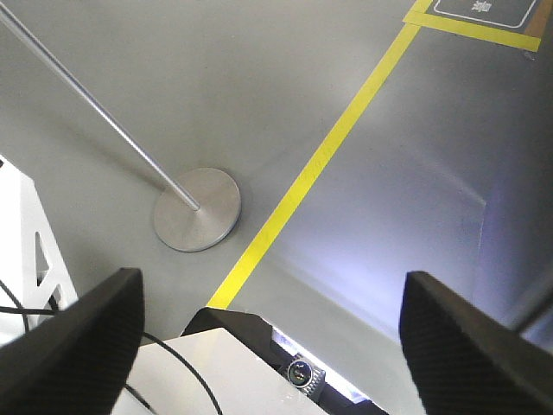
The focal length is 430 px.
**Question:** At what distance from the camera does the point at <142, 122> appear?
(A) 156.7 cm
(B) 222.7 cm
**Answer:** (A) 156.7 cm

**Question:** Between the point at <433, 351> and the point at <121, 199>, what's the distance?
(A) 21.7 cm
(B) 40.4 cm
(C) 75.3 cm
(D) 140.3 cm
**Answer:** (D) 140.3 cm

**Question:** How far into the scene is the point at <433, 351>, counting from the camera?
(A) 6.4 cm
(B) 10.3 cm
**Answer:** (B) 10.3 cm

